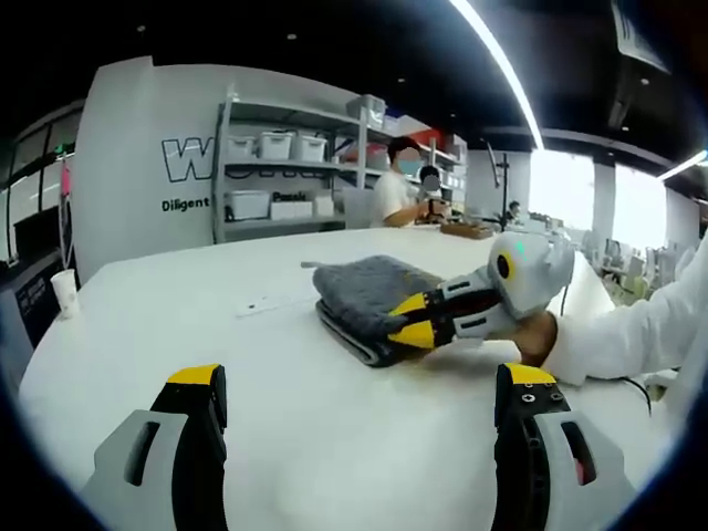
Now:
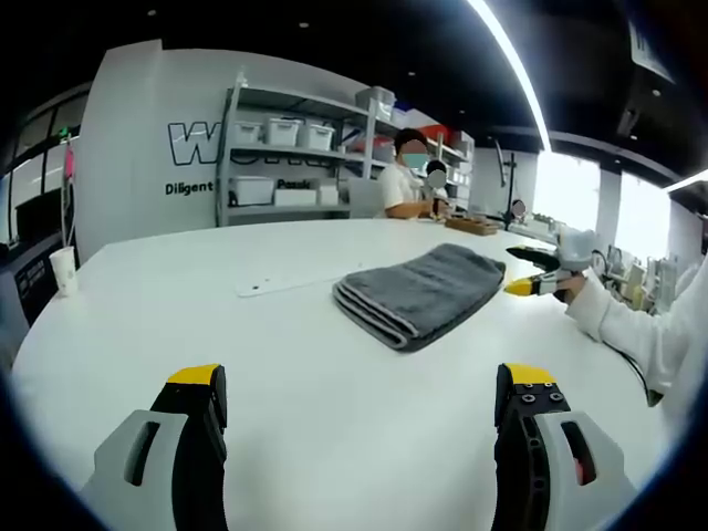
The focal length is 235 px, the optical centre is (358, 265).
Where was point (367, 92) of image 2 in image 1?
[358, 101]
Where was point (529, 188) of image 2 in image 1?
[524, 188]
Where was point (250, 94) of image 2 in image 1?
[242, 108]
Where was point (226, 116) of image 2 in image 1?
[219, 131]
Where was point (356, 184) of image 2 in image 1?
[351, 193]
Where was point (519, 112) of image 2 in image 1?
[509, 112]
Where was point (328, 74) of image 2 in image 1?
[318, 85]
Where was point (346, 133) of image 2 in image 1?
[339, 143]
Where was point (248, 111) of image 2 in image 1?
[240, 125]
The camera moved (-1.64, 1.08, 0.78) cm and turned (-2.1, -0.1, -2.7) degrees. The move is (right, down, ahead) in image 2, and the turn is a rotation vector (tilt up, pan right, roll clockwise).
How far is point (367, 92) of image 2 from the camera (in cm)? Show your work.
In image 1: (358, 101)
Lens distortion: too large to triangulate
Depth by eye ≈ 237.1 cm
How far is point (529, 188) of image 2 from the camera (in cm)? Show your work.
In image 1: (524, 188)
Lens distortion: too large to triangulate
Depth by eye ≈ 487.6 cm
